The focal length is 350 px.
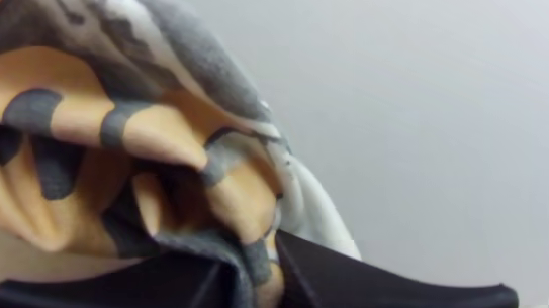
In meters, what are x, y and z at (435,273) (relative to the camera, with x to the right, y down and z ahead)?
(0.277, 0.204, 0.526)

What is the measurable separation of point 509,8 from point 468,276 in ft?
1.462

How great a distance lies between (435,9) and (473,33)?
0.061 meters

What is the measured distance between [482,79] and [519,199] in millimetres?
219

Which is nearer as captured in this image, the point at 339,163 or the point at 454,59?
the point at 454,59

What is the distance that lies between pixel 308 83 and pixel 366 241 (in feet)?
0.841

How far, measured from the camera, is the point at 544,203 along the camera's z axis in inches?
17.81

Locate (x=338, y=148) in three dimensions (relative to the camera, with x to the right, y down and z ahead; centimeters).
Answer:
(8.3, -0.6, 44.6)

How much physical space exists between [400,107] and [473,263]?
12.87 inches

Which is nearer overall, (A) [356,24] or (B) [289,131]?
(A) [356,24]

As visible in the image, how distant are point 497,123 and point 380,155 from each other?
0.179m

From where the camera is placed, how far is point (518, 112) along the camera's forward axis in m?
0.398

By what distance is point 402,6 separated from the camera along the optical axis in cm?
36.3

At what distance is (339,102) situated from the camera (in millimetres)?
420

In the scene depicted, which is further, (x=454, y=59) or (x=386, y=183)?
(x=386, y=183)

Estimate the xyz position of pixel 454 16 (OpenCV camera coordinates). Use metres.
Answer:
(0.221, -0.166, 0.359)

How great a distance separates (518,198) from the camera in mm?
453

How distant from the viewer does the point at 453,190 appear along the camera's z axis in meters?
0.457

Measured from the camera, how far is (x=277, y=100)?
1.395ft

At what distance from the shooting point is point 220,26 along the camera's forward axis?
391 mm

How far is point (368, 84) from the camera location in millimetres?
408
